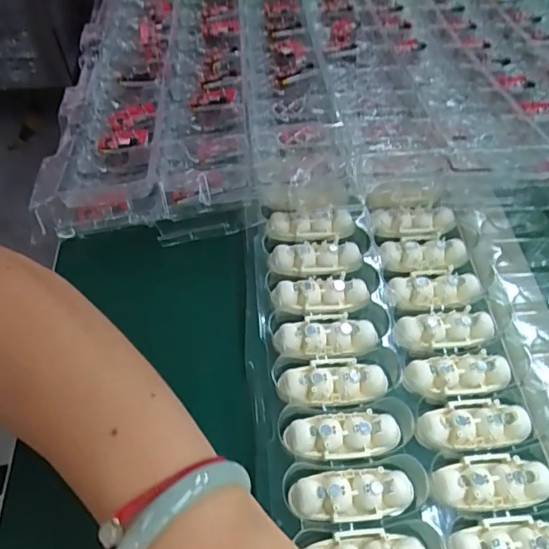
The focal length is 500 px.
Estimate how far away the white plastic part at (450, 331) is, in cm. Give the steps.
Edges: (394, 338), (494, 324)
Real size ≈ 6.4 cm
Apparent size = √((494 − 394)² + (338 − 324)²) = 101 px
Depth = focal length × real size ÷ apparent size = 500 × 6.4 ÷ 101 = 31.7 cm
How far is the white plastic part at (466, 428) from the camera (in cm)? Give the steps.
Edges: (416, 429), (531, 421)
Real size ≈ 6.5 cm
Apparent size = √((531 − 416)² + (429 − 421)²) = 115 px
Depth = focal length × real size ÷ apparent size = 500 × 6.5 ÷ 115 = 28.3 cm
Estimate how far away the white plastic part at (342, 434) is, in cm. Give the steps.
Edges: (281, 440), (400, 430)
Real size ≈ 6.6 cm
Apparent size = √((400 − 281)² + (440 − 430)²) = 119 px
Depth = focal length × real size ÷ apparent size = 500 × 6.6 ÷ 119 = 27.7 cm
